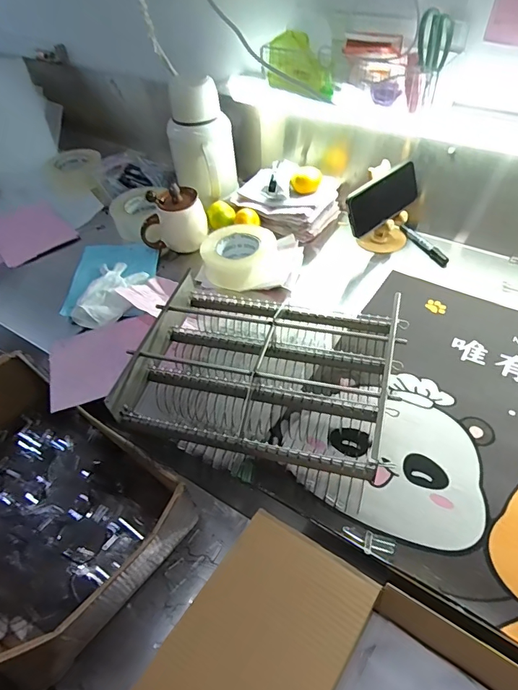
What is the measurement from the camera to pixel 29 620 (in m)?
0.55

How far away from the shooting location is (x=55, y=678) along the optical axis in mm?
497

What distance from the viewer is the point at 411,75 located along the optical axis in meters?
0.66

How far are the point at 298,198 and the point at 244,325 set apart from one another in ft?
1.16

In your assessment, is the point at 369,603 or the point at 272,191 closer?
the point at 369,603

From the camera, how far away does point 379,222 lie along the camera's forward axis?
79.5 centimetres

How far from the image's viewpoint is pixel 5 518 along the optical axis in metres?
0.63

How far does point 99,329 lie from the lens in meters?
0.74

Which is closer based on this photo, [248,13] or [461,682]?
[461,682]

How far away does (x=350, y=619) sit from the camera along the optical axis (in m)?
0.40

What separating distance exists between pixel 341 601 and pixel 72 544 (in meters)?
0.39

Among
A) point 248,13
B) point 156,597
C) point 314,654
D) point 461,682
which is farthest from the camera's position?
point 248,13

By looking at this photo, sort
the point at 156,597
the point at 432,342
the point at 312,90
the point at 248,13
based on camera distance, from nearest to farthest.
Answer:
1. the point at 156,597
2. the point at 432,342
3. the point at 312,90
4. the point at 248,13

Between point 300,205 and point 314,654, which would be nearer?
point 314,654

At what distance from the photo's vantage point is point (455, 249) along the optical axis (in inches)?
32.43

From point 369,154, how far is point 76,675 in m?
0.98

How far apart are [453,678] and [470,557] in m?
0.14

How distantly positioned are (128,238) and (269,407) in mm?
619

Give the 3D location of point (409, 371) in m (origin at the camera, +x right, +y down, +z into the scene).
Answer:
(0.220, 0.040, 0.616)

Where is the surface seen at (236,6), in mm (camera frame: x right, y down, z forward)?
(-38, -607, 830)

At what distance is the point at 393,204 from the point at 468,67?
22.0 centimetres

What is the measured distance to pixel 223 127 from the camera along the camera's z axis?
91.2 cm

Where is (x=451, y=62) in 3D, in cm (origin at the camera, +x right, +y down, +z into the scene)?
(29.8, -43.3, 68.4)
